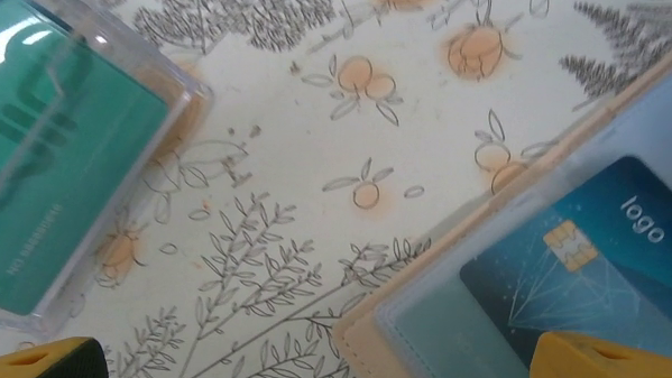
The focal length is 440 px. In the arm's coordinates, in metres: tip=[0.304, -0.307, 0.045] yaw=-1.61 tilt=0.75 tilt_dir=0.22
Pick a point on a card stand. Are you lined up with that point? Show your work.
Card stand: pixel (97, 66)
Spot straight below the gripper: (348, 346)
Gap right in the picture ≈ -0.071 m
Gap up in the picture ≈ 0.086 m
Picture right, in the arm's axes = (cos(yaw), sin(yaw)) = (cos(-1.61), sin(-1.61)) = (-0.039, -0.999)
Picture up, in the arm's axes = (-sin(yaw), cos(yaw)) = (0.999, -0.039)
Move = gap right × picture right + gap up × picture up = -0.071 × (-0.039, -0.999) + 0.086 × (0.999, -0.039) = (0.089, 0.068) m
New position = tip + move = (0.304, -0.307) + (0.089, 0.068) = (0.393, -0.239) m
Length of the move = √(0.089² + 0.068²) = 0.112 m
Lined up (within 0.02 m)? 0.112 ≥ 0.02, so no
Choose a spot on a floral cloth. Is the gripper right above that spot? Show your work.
Floral cloth: pixel (392, 68)
Spot straight below the gripper: (348, 346)
Gap right in the picture ≈ 0.019 m
Gap up in the picture ≈ 0.088 m
Picture right, in the arm's axes = (cos(yaw), sin(yaw)) = (cos(-1.61), sin(-1.61)) = (-0.039, -0.999)
Picture up, in the arm's axes = (-sin(yaw), cos(yaw)) = (0.999, -0.039)
Move = gap right × picture right + gap up × picture up = 0.019 × (-0.039, -0.999) + 0.088 × (0.999, -0.039) = (0.087, -0.022) m
New position = tip + move = (0.304, -0.307) + (0.087, -0.022) = (0.391, -0.329) m
Length of the move = √(0.087² + (-0.022)²) = 0.090 m
Lined up (within 0.02 m)? 0.090 ≥ 0.02, so no
